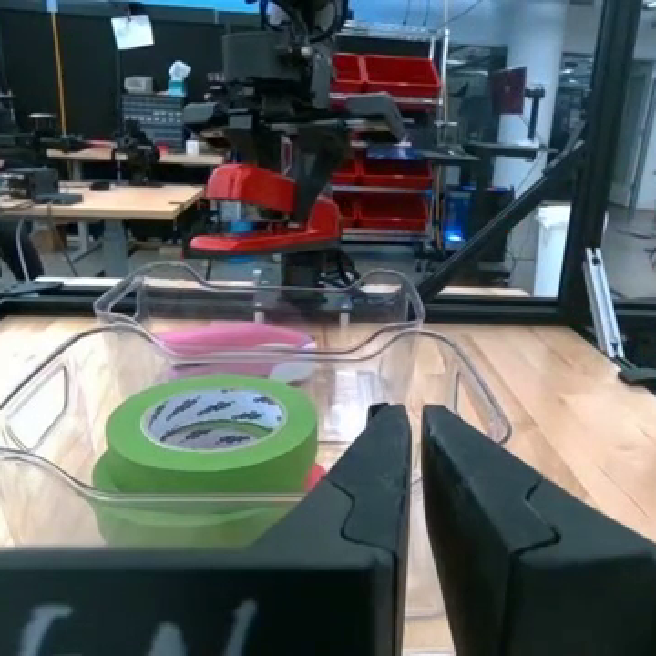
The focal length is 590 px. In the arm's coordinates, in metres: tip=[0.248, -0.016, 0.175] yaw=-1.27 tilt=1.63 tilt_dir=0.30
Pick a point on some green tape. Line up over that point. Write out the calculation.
Green tape: at (143, 522)
Where the gripper would land: below the picture
Offset right in the picture ≈ -0.108 m
Offset up in the picture ≈ 0.144 m
Picture right, in the arm's axes = (cos(yaw), sin(yaw)) = (cos(-1.27), sin(-1.27)) = (0.296, -0.955)
Picture up, in the arm's axes = (-sin(yaw), cos(yaw)) = (0.955, 0.296)
Move = offset right × picture right + offset up × picture up = -0.108 × (0.296, -0.955) + 0.144 × (0.955, 0.296) = (0.106, 0.146) m
New position = tip + move = (0.248, -0.016) + (0.106, 0.146) = (0.354, 0.130) m
Distance to move = √(0.106² + 0.146²) = 0.180 m
Lined up before the move (within 0.02 m)? 0.180 ≥ 0.02, so no
